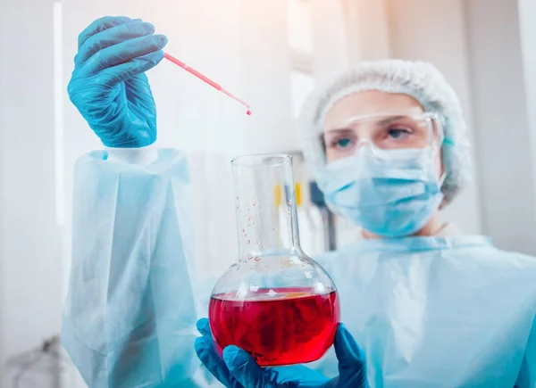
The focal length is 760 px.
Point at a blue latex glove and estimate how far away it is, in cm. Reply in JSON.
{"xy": [117, 80], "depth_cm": 62.5}
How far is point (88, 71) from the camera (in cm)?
62.4
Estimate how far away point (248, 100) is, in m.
0.838
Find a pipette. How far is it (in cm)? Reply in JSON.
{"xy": [205, 79], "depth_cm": 74.1}
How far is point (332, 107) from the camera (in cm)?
89.0
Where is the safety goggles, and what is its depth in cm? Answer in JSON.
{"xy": [381, 134], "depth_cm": 84.3}
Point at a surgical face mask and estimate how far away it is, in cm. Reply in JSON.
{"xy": [384, 189], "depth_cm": 81.8}
